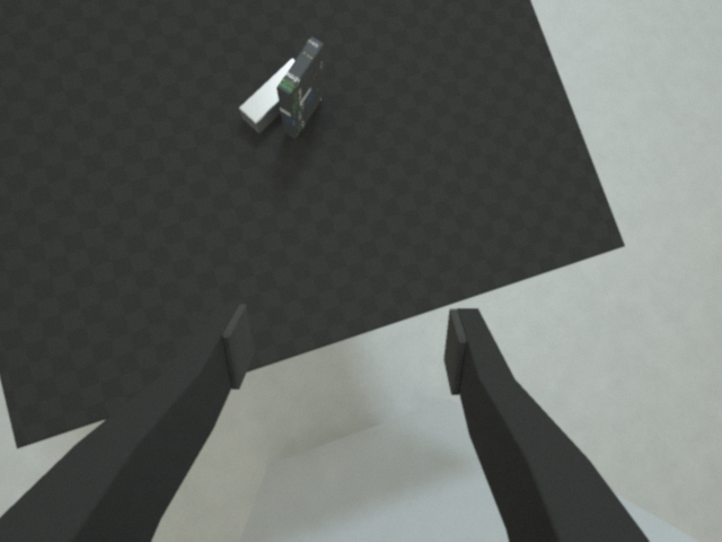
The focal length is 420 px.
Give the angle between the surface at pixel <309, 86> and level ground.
approximately 90 degrees
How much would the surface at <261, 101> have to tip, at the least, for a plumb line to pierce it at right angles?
approximately 0 degrees
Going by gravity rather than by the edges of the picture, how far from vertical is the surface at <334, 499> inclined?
approximately 0 degrees
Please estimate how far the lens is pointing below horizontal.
approximately 81 degrees
